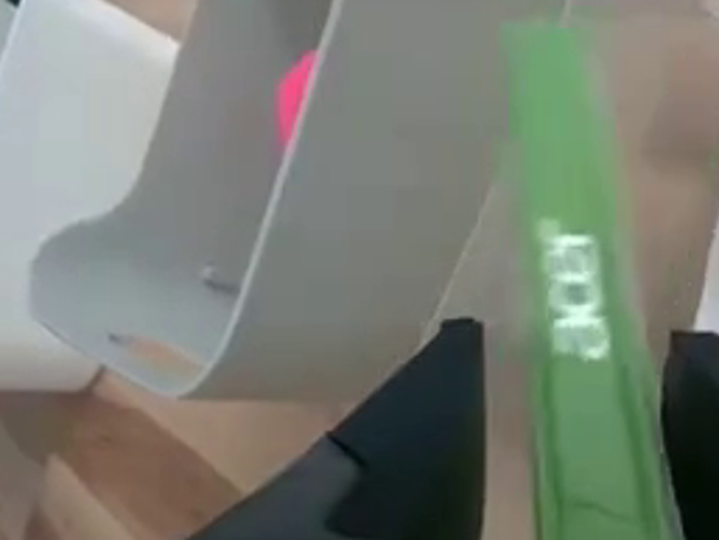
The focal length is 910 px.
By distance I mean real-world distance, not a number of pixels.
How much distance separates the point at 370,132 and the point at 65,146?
0.25 m

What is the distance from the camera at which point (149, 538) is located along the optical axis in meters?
0.38

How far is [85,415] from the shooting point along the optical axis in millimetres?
459

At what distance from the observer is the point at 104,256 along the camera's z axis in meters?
0.33

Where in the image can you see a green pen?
[563, 390]

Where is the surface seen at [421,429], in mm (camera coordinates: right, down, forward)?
(5, 13, 78)

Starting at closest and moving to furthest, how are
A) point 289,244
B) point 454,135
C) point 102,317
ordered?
point 289,244, point 454,135, point 102,317

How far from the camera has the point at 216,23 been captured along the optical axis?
1.111 feet

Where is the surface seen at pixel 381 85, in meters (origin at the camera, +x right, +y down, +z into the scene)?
(0.006, -0.045, 0.219)

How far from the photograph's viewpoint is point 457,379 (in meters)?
0.09

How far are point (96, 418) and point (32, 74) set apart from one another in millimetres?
159

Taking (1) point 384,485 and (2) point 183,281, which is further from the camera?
(2) point 183,281

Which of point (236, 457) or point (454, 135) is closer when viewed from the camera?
point (454, 135)

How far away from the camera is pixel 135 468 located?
40.5 centimetres

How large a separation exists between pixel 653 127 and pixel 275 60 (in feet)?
0.55

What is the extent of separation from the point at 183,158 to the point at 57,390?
172 mm

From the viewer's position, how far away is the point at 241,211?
353 mm

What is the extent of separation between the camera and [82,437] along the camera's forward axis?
1.484ft
